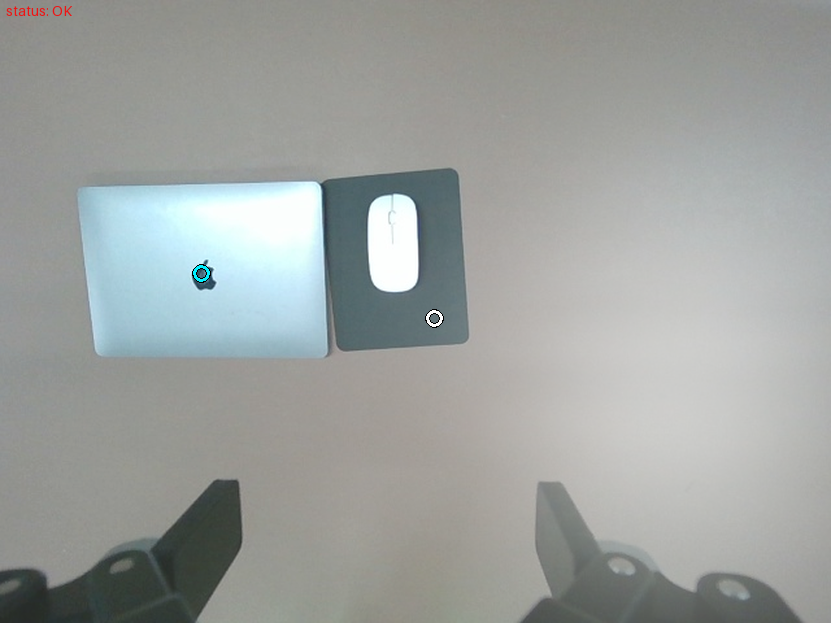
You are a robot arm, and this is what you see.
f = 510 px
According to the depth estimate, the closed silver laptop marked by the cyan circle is 0.610 m from the camera.
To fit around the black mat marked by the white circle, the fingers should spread 0.166 m.
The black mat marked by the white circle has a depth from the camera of 0.612 m.
